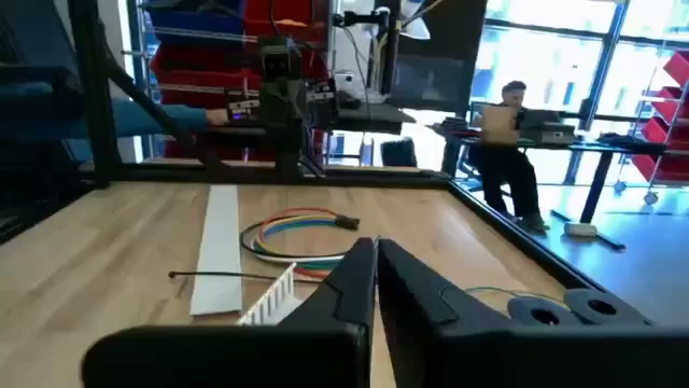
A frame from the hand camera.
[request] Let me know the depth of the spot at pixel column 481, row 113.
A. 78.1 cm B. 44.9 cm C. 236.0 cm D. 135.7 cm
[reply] C
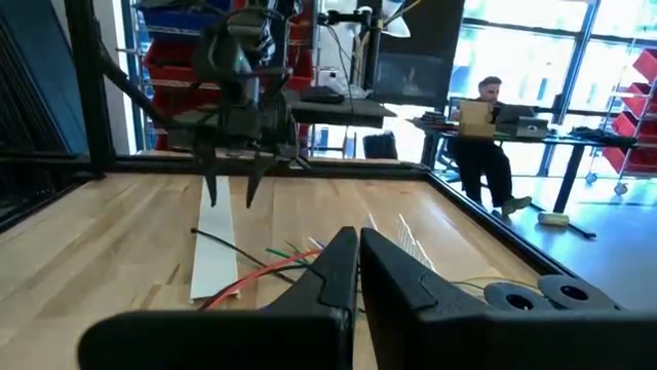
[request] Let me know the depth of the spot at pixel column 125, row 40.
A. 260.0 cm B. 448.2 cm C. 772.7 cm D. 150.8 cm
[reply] A
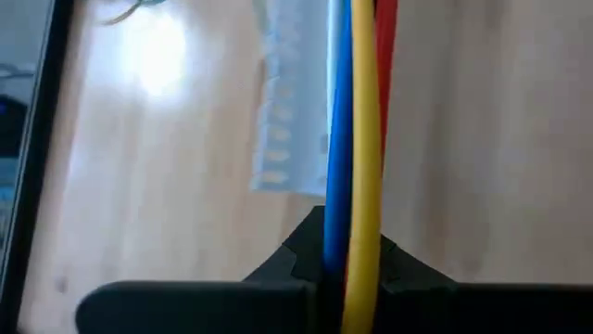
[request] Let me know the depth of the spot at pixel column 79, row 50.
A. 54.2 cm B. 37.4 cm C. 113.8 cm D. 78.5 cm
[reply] B
